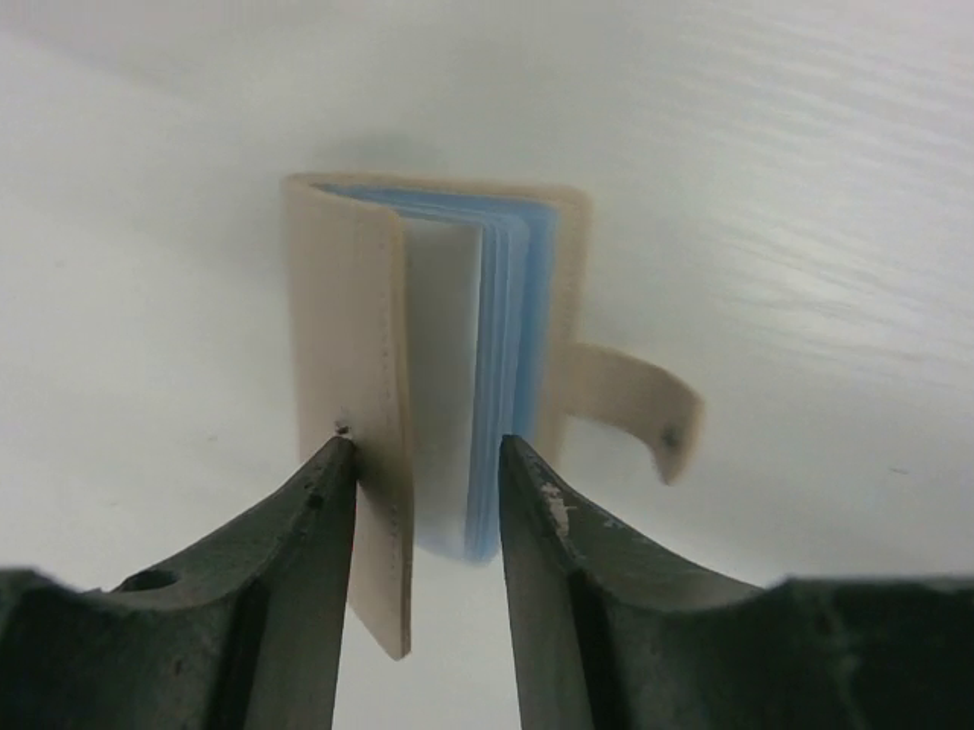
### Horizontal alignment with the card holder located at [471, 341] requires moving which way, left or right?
right

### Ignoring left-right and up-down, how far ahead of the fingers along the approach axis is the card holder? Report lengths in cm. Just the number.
2.5

